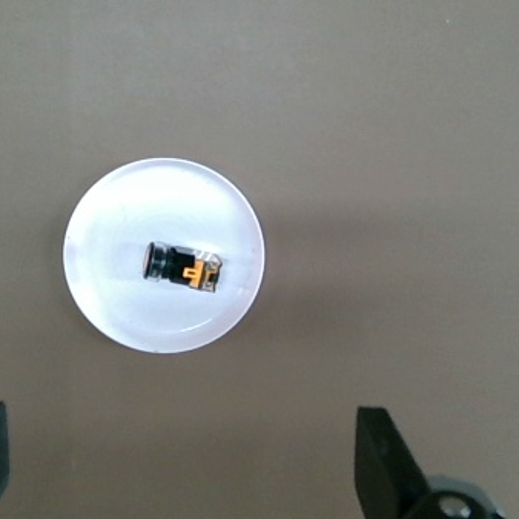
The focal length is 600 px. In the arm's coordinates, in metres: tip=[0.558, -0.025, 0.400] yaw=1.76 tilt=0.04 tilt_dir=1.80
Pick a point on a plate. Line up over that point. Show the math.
Plate: pixel (166, 201)
Going straight down, the gripper lands at: (194, 220)
Gap right in the image ~ -0.026 m
Gap up in the image ~ 0.018 m
Image right, in the arm's axes = (cos(yaw), sin(yaw)) = (cos(1.76), sin(1.76)) = (-0.188, 0.982)
Image up, in the arm's axes = (-sin(yaw), cos(yaw)) = (-0.982, -0.188)
Move = gap right * image right + gap up * image up = -0.026 * (-0.188, 0.982) + 0.018 * (-0.982, -0.188) = (-0.013, -0.029) m
New position = tip + move = (0.558, -0.025) + (-0.013, -0.029) = (0.545, -0.054) m
Length of the move = sqrt((-0.013)**2 + (-0.029)**2) = 0.032 m
Already lined up (within 0.02 m)? 0.032 >= 0.02, so no
